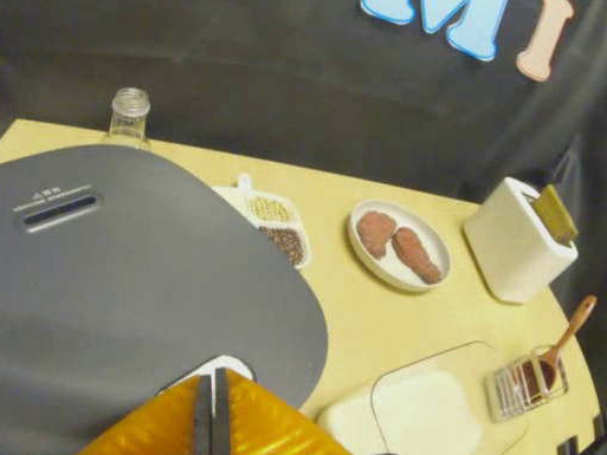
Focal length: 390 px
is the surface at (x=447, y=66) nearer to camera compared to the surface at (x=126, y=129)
No.

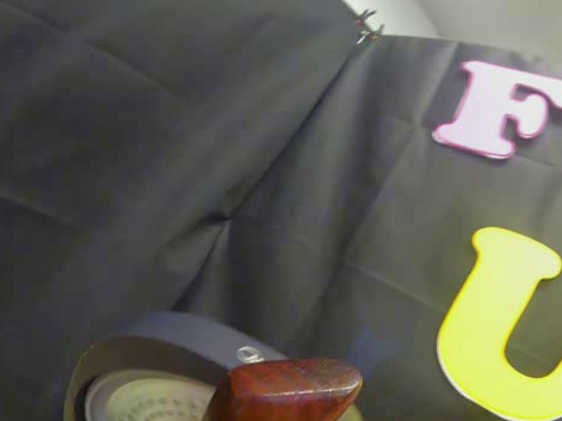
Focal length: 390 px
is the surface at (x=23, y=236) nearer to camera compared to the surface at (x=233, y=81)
Yes.

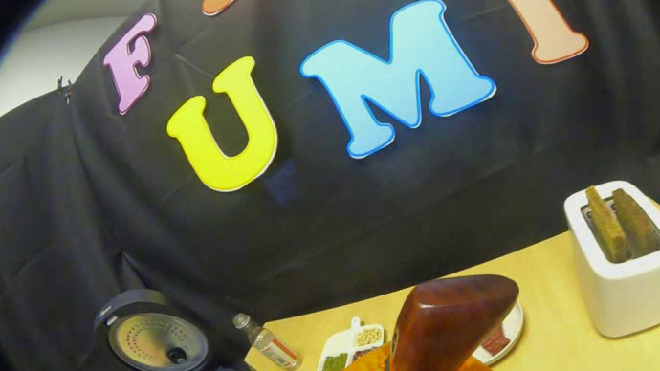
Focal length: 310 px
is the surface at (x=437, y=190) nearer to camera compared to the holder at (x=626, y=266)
No.

